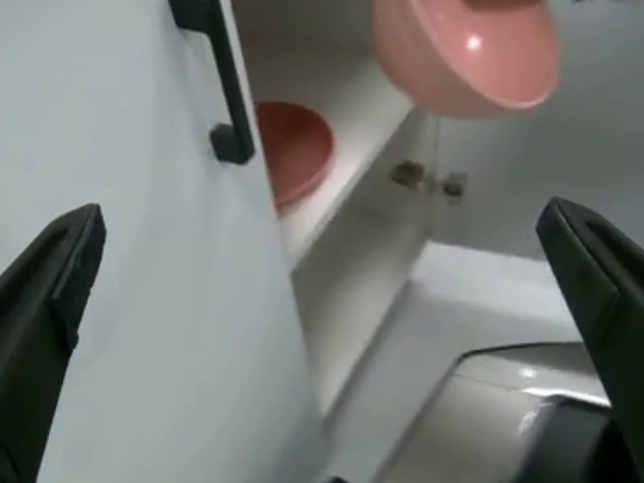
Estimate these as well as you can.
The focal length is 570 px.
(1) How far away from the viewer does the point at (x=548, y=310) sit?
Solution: 0.923 metres
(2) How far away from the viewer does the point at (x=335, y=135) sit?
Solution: 0.619 metres
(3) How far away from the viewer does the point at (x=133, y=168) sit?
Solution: 0.254 metres
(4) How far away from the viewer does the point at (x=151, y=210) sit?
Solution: 0.271 metres
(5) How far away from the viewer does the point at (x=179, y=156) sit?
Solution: 0.281 metres
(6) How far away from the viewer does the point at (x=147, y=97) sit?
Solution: 0.252 metres
